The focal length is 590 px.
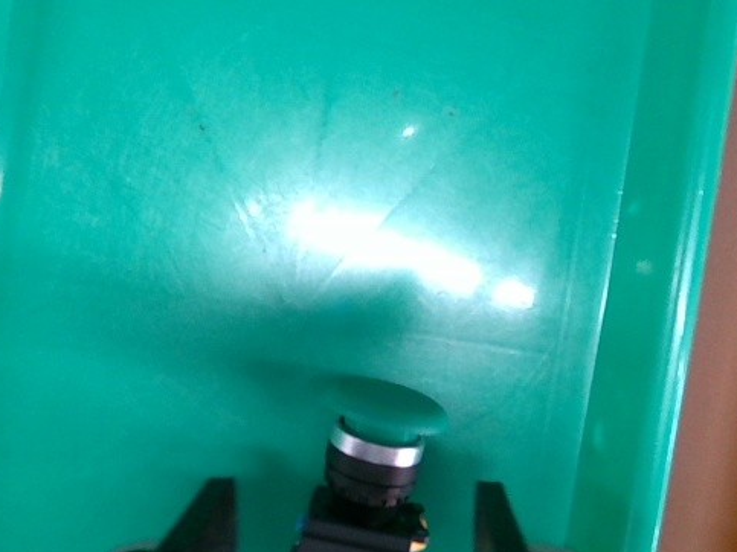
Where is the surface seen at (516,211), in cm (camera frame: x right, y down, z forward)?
(5.1, -2.2, 20.2)

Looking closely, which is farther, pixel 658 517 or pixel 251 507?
pixel 251 507

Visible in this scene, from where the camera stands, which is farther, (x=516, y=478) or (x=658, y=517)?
(x=516, y=478)

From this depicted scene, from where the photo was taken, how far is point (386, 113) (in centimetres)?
20.2

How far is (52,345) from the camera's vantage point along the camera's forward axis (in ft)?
0.651

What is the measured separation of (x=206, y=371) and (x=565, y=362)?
122 millimetres

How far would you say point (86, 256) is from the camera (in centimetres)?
19.9

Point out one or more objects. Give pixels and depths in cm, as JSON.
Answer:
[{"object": "green button", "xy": [363, 499], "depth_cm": 17.5}, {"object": "green tray", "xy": [287, 156], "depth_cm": 20.1}]

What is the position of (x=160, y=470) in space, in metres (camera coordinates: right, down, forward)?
(-0.069, 0.065, 0.198)

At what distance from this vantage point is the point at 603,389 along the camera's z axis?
19.7 centimetres

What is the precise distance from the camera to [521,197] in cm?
20.2

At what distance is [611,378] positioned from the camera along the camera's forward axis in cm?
19.6

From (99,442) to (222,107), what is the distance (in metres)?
0.119

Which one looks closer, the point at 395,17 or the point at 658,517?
the point at 658,517

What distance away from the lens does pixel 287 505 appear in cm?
19.9

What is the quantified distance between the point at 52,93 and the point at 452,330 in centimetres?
15.4

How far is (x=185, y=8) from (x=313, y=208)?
0.259 feet

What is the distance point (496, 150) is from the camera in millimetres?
202
